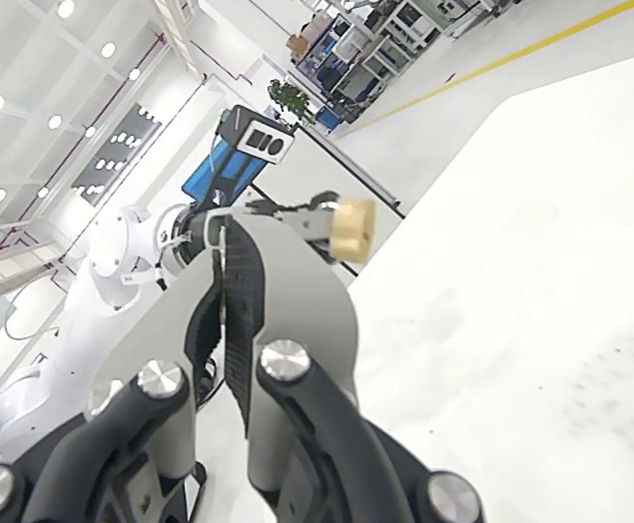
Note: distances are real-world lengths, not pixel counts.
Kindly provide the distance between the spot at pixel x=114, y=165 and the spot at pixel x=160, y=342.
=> around 6.45 meters
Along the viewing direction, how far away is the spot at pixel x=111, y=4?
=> around 4.80 meters
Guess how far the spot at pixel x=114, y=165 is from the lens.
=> around 5.89 meters
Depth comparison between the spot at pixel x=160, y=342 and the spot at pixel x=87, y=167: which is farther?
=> the spot at pixel x=87, y=167
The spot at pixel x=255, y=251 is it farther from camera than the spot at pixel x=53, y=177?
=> no
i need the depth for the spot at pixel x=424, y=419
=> around 0.41 meters
